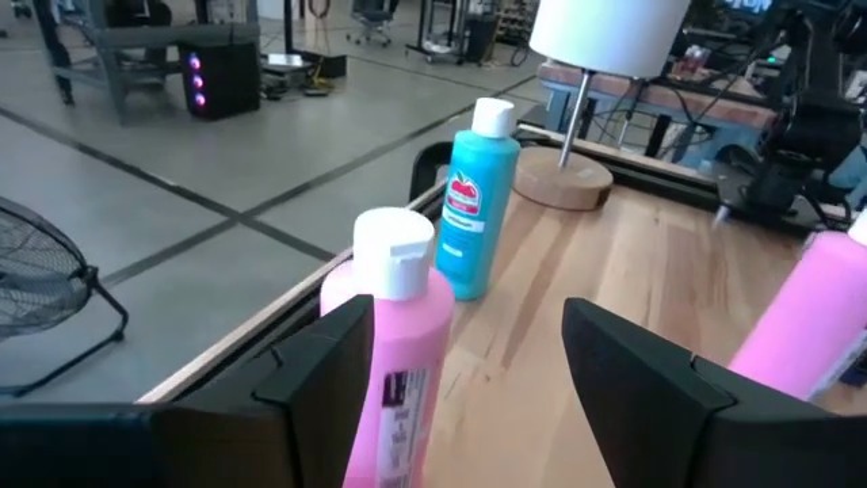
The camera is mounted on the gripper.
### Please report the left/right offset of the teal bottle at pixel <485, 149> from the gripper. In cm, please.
right 2.4 cm

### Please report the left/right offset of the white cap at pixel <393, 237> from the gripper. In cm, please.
left 2.4 cm

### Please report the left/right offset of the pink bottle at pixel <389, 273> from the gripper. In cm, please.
left 2.6 cm

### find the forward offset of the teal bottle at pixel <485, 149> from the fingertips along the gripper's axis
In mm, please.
~218 mm

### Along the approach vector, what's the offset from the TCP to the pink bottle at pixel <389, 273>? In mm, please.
~36 mm

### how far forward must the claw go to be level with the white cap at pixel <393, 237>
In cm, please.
~3.8 cm

